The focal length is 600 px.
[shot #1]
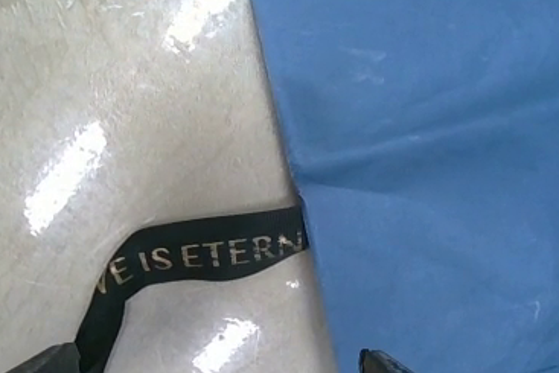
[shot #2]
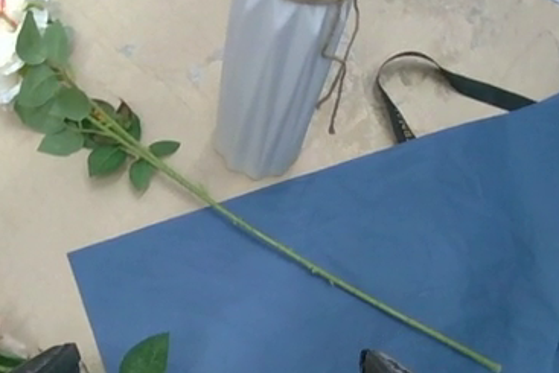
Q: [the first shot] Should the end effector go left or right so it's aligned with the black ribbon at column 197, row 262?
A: left
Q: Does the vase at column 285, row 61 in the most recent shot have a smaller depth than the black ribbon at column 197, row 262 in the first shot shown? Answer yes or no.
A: no
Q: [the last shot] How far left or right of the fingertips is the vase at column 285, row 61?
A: right 3.4 centimetres
